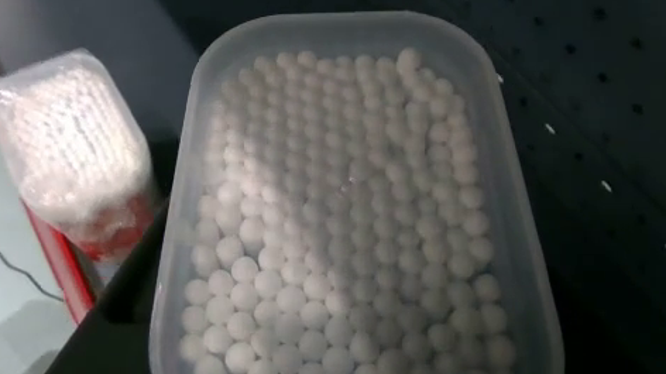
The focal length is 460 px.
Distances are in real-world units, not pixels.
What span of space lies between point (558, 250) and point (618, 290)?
0.135 feet

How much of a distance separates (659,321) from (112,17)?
0.45m

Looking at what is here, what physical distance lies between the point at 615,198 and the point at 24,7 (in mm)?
454

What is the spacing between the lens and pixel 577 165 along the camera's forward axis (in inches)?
12.18

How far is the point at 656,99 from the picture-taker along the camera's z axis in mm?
256

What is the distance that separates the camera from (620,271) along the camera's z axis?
315 mm

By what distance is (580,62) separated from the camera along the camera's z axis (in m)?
0.28

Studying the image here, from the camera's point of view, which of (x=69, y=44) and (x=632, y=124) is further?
(x=69, y=44)

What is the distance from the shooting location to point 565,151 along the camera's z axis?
0.31 m

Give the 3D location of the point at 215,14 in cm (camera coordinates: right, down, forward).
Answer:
(-10.0, -14.6, 38.8)

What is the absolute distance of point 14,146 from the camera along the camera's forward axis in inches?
8.14

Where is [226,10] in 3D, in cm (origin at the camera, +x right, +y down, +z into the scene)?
(-9.1, -15.0, 39.2)

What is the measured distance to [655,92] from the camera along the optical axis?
25.5 centimetres

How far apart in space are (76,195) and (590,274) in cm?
31.2

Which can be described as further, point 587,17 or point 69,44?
point 69,44

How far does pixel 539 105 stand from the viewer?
1.018ft
